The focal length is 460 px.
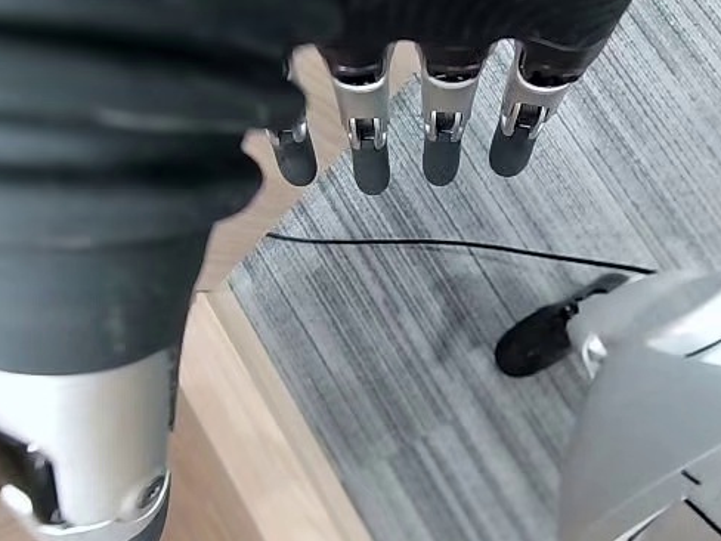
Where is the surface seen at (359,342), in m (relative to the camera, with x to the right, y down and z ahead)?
(-0.002, 0.103, 0.662)

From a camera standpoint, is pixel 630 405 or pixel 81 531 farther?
pixel 630 405

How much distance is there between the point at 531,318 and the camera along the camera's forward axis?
0.588 m

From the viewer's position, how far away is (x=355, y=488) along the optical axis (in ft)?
2.191

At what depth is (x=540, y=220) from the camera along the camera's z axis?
59.3 centimetres

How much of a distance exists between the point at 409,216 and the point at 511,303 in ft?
0.579

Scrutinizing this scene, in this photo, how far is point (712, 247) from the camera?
0.545m

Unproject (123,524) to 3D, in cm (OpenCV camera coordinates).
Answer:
(-3.5, 3.8, 6.8)

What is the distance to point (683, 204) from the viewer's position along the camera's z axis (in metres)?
0.552

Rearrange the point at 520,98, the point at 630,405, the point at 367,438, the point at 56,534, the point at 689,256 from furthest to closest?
1. the point at 367,438
2. the point at 689,256
3. the point at 630,405
4. the point at 520,98
5. the point at 56,534

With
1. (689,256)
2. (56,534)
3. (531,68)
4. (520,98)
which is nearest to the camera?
(56,534)

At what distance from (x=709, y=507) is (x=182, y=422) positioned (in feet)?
2.147

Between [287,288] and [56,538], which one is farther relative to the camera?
[287,288]

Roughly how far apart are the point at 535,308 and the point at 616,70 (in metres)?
0.300

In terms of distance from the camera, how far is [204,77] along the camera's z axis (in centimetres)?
4.6

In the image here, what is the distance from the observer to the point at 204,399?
655 mm

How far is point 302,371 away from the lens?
27.07 inches

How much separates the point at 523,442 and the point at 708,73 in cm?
48.9

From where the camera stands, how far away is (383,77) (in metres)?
0.128

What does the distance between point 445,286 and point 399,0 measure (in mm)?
572

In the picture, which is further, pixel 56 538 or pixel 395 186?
pixel 395 186

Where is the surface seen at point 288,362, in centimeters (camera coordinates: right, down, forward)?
(-10.8, 13.9, 69.3)

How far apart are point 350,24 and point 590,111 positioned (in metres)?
0.593
